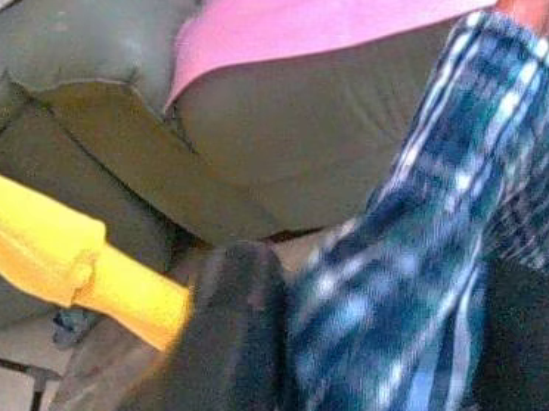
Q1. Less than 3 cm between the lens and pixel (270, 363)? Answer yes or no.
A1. No

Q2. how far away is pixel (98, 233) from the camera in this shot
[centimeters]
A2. 71.3

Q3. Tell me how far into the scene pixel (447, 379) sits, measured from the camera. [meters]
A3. 0.074

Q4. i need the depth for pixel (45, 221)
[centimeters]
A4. 67.9

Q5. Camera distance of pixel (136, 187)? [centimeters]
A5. 105.4

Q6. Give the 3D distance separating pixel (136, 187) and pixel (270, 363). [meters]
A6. 1.007

